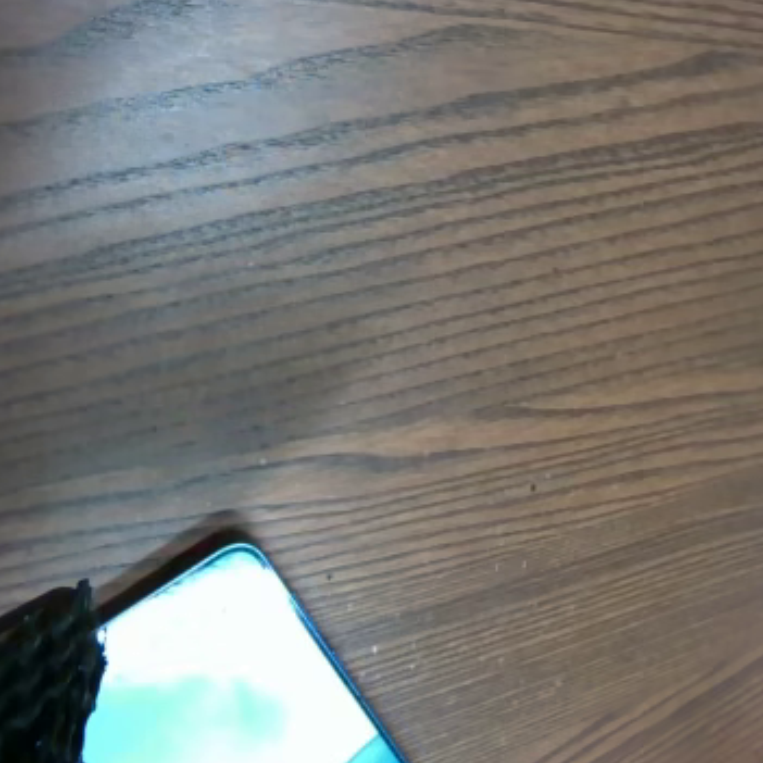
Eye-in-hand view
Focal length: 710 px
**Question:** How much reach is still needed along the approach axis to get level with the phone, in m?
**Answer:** 0.082 m.

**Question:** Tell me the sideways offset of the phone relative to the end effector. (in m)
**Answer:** Left 0.064 m.

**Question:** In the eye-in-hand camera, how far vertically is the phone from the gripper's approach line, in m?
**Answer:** Down 0.111 m.

